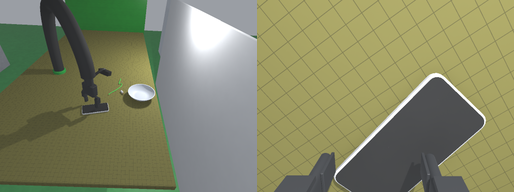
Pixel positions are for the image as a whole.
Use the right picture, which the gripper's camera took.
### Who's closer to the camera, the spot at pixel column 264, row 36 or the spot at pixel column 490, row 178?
The spot at pixel column 264, row 36.

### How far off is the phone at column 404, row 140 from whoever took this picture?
Approximately 7.0 inches.

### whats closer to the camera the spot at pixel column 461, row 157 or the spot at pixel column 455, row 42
The spot at pixel column 455, row 42.

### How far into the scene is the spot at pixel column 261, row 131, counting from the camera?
Approximately 7.4 inches.

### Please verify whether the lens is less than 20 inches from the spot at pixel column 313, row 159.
Yes.

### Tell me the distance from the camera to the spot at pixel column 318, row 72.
Approximately 6.7 inches.

